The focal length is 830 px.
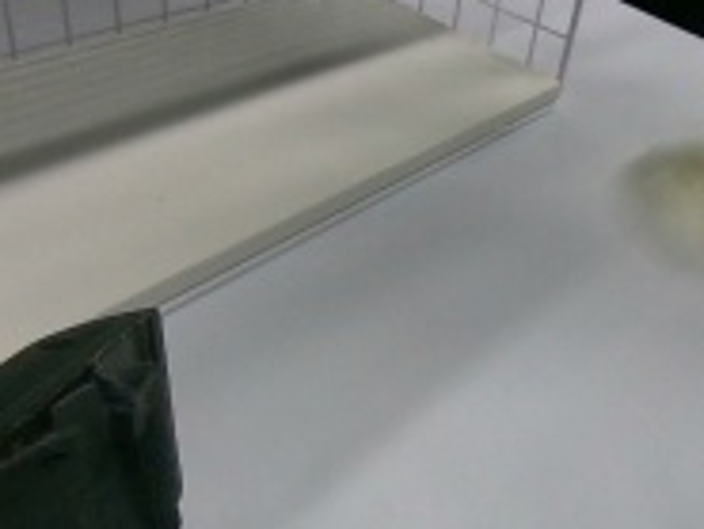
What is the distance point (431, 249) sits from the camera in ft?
1.100

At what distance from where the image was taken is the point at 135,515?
3.32 inches

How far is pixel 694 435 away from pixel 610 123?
0.721ft

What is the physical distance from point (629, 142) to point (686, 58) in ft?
0.461

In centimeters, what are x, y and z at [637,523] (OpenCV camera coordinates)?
(8.6, 7.9, 23.6)

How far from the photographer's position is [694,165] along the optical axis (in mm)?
412

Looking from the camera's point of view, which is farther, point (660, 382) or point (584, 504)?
point (660, 382)

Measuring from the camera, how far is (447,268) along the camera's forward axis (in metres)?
0.326

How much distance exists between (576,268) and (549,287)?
0.019m

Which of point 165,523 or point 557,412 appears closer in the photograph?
point 165,523

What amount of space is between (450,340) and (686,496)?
0.319ft

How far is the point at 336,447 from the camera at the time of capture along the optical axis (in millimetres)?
254

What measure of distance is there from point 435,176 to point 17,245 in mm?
171

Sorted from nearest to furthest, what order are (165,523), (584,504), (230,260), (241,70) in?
1. (165,523)
2. (584,504)
3. (230,260)
4. (241,70)

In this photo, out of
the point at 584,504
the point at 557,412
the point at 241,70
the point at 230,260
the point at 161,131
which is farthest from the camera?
the point at 241,70

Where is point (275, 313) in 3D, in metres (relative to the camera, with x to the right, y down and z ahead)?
(-0.025, 0.018, 0.297)

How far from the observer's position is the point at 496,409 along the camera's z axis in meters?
0.270

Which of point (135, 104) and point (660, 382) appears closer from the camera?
point (660, 382)

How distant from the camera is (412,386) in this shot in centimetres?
27.6

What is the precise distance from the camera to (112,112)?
365 mm

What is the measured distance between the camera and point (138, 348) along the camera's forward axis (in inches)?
3.40

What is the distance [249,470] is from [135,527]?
16.5 cm

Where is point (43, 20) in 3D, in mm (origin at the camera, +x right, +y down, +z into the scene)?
(-149, -120, 450)
